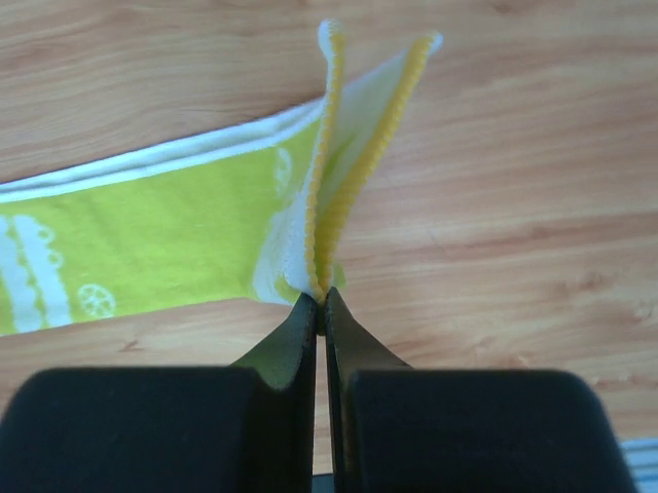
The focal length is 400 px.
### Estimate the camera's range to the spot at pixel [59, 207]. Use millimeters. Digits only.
299

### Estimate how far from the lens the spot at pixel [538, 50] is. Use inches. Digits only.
10.0

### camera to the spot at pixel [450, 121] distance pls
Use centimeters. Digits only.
27.4

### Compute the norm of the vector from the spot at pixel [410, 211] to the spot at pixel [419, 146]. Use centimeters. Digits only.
4.9

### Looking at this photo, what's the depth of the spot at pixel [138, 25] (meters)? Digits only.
0.248

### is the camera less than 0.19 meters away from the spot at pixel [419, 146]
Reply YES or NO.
NO

